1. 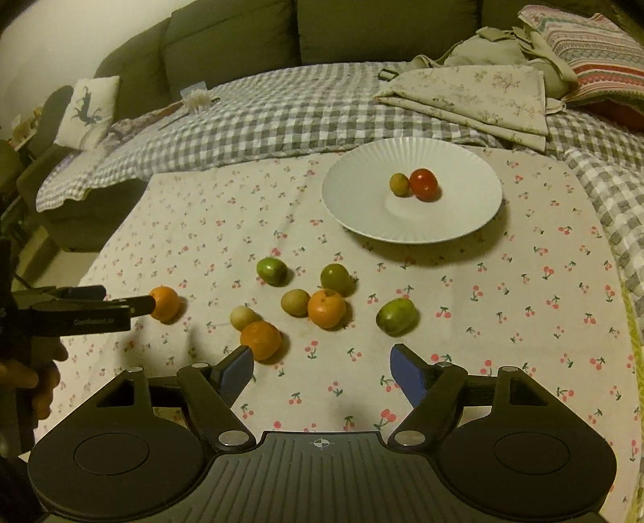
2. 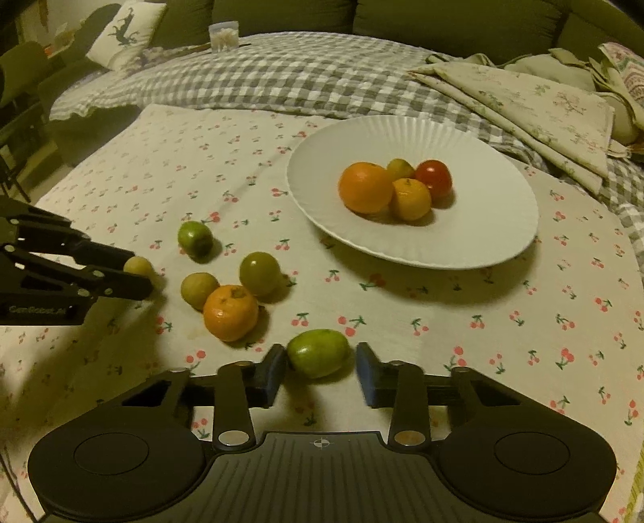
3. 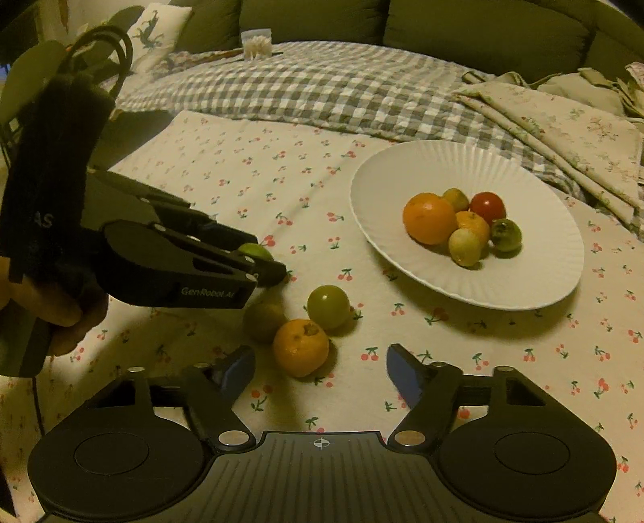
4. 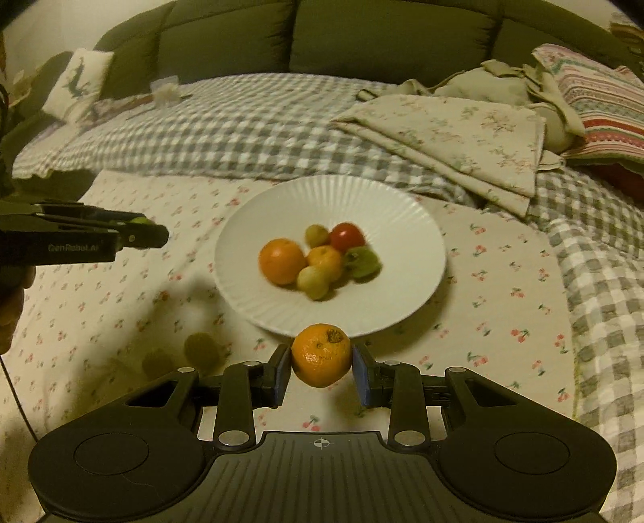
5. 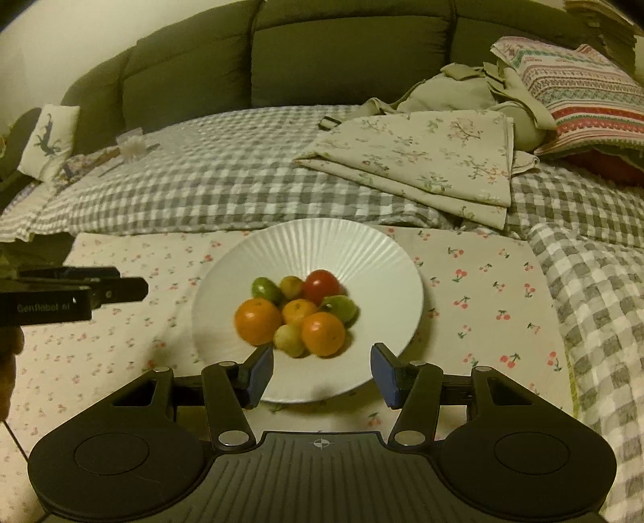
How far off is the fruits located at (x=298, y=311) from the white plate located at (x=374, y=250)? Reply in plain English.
The vector from the white plate located at (x=374, y=250) to the fruits located at (x=298, y=311) has a length of 4.0 inches.
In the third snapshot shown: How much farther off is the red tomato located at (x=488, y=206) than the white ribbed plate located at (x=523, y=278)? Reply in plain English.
The camera's distance to the red tomato located at (x=488, y=206) is greater than its distance to the white ribbed plate located at (x=523, y=278) by 1.3 inches.
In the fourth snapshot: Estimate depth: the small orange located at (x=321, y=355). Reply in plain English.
From the lens, the small orange located at (x=321, y=355) is about 5.0 inches away.
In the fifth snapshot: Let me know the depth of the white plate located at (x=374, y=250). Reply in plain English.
The white plate located at (x=374, y=250) lies at roughly 11.7 inches from the camera.
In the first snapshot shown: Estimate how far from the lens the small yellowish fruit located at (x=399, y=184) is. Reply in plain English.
The depth of the small yellowish fruit located at (x=399, y=184) is 13.5 inches.
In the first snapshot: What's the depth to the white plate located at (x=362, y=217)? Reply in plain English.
The white plate located at (x=362, y=217) is at a depth of 12.6 inches.
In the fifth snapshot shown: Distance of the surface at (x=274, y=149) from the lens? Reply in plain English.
The surface at (x=274, y=149) is at a depth of 18.3 inches.
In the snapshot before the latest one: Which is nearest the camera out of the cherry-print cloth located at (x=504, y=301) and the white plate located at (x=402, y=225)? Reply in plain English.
Of the cherry-print cloth located at (x=504, y=301) and the white plate located at (x=402, y=225), the one in front from the camera's view is the cherry-print cloth.
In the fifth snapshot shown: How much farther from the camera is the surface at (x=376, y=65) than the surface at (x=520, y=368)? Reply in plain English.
The distance from the camera to the surface at (x=376, y=65) minus the distance to the surface at (x=520, y=368) comes out to 16.4 inches.
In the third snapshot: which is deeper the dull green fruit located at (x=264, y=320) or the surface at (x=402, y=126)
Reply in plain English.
Between the dull green fruit located at (x=264, y=320) and the surface at (x=402, y=126), the one lying at greater depth is the surface at (x=402, y=126).
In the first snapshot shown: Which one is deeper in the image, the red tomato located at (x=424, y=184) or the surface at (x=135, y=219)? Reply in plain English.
Looking at the surface at (x=135, y=219) and the red tomato located at (x=424, y=184), the one further back is the surface at (x=135, y=219).
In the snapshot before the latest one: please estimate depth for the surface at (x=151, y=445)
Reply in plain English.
The surface at (x=151, y=445) sits 1.9 inches from the camera.
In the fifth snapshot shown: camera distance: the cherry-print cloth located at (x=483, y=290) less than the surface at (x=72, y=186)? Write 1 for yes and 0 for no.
1
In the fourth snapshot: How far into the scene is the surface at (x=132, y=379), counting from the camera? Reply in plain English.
Seen from the camera, the surface at (x=132, y=379) lies at a depth of 8.5 inches.
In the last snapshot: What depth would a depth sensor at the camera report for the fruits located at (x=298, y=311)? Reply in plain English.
From the lens, the fruits located at (x=298, y=311) are about 10.0 inches away.
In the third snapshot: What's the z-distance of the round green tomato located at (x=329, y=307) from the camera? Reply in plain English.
The picture puts the round green tomato located at (x=329, y=307) at a depth of 7.3 inches.
